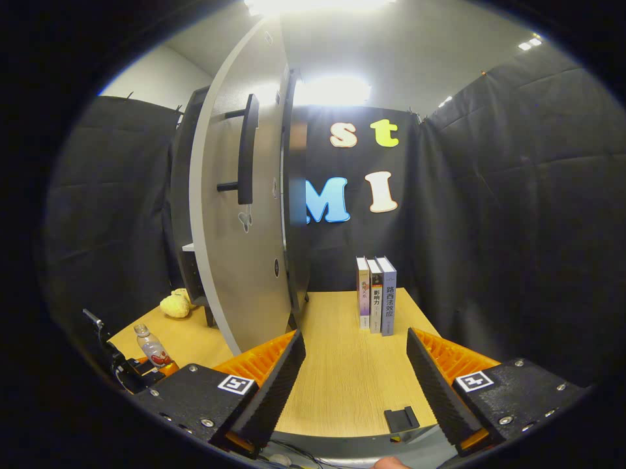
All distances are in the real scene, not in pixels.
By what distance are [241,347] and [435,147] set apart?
1.27 m

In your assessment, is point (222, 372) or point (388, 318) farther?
point (388, 318)

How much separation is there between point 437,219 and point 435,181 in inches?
9.59

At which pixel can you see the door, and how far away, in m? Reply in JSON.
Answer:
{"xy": [228, 215], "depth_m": 0.227}

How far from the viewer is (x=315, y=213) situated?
1.12 meters

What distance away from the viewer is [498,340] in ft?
1.42

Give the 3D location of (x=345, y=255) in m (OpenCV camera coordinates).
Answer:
(0.168, 0.127, 1.077)

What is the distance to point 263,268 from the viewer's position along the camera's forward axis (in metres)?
0.35

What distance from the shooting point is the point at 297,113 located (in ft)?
1.74

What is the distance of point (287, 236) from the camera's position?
0.51m

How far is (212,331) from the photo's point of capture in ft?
2.09

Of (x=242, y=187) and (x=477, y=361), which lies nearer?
(x=477, y=361)

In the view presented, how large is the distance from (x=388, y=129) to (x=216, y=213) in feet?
4.29

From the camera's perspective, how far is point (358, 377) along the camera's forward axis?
1.266ft

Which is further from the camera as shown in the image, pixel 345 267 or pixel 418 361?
pixel 345 267

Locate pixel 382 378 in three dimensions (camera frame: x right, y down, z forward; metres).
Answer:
(0.145, 0.394, 0.365)

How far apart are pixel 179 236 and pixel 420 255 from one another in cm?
108.7

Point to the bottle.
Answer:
(152, 348)

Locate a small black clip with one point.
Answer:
[401, 419]

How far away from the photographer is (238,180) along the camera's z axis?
184 millimetres
